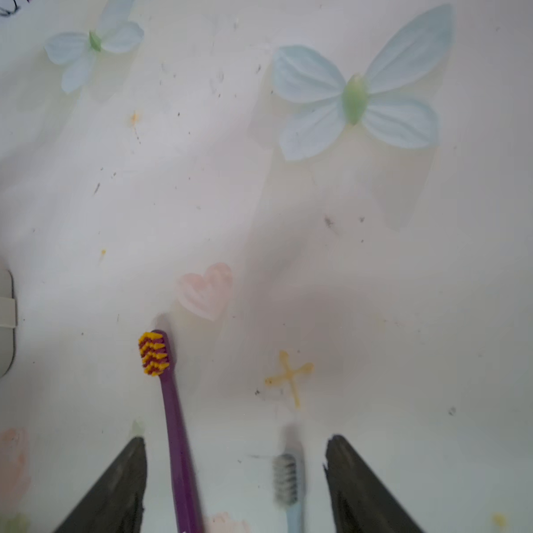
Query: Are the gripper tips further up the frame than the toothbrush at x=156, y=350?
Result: No.
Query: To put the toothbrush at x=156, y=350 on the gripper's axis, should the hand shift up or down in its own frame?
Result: Go down.
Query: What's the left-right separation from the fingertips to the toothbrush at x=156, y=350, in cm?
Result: Just about 4.6 centimeters left.
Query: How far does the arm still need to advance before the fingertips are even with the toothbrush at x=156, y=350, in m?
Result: The toothbrush at x=156, y=350 is 0.070 meters ahead.
